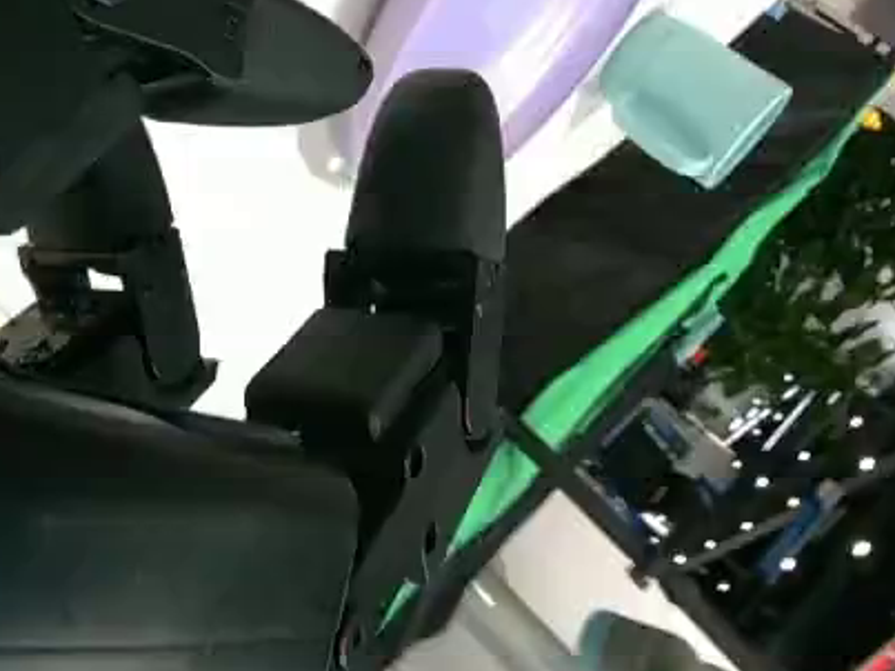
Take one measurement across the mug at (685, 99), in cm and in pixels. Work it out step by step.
Actual size ≈ 8.1 cm
Edge pixels: (649, 154), (722, 45)
Size in pixels = √((722 − 649)² + (154 − 45)²) = 131 px
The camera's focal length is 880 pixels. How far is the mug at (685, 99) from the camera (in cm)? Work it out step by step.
Depth = focal length × actual size / size in pixels = 880 × 8.1 / 131 = 54.4 cm
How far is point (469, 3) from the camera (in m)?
0.347
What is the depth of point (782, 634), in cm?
556.5
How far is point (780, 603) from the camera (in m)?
5.626
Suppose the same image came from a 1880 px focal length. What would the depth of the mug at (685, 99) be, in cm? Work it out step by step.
Depth = focal length × actual size / size in pixels = 1880 × 8.1 / 131 = 116.2 cm
